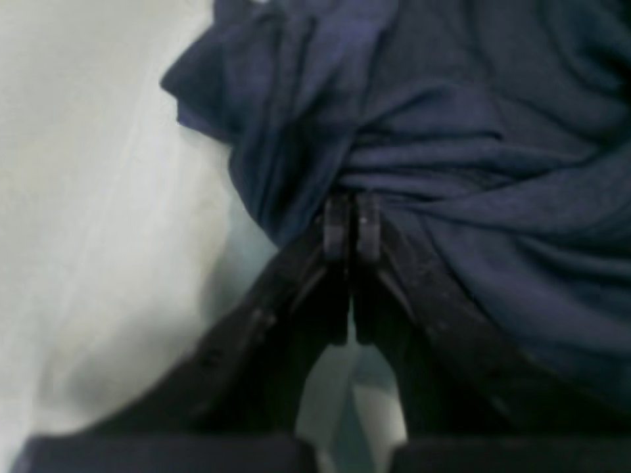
> I want to know how far the shirt at column 518, row 197 is from the camera.
14.1 centimeters
> is pixel column 50, row 108 behind pixel column 576, row 398 depth-wise
Return a boolean.
True
> Estimate depth: pixel column 478, row 78.
15.6 centimeters
> How much distance separates the camera from pixel column 128, row 249?
15.4 centimeters
> What's the camera depth reading for pixel column 173, row 339?
14.8 centimeters
